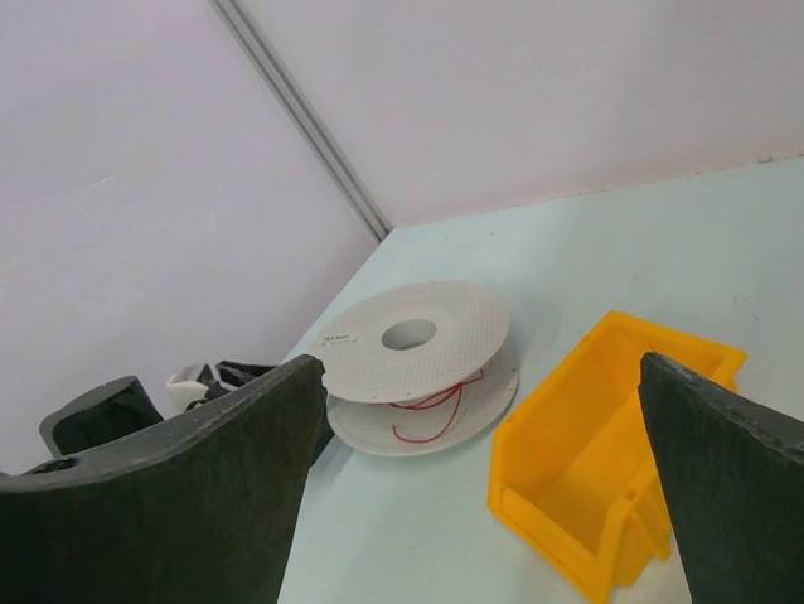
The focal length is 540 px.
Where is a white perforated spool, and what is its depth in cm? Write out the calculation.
Location: (361, 421)
Endpoints: (338, 436), (517, 385)
Apparent span = √((517 − 338)² + (436 − 385)²) = 186 px
Physical span ≈ 18.5 cm
Distance from the camera = focal length × physical span ÷ apparent span = 540 × 18.5 ÷ 186 = 53.7 cm
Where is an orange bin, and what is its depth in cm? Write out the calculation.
Location: (576, 492)
Endpoints: (553, 565), (650, 322)
Apparent span = √((650 − 553)² + (565 − 322)²) = 262 px
Physical span ≈ 18.3 cm
Distance from the camera = focal length × physical span ÷ apparent span = 540 × 18.3 ÷ 262 = 37.7 cm
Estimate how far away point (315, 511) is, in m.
0.537
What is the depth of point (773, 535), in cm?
8.2
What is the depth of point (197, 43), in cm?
79.9
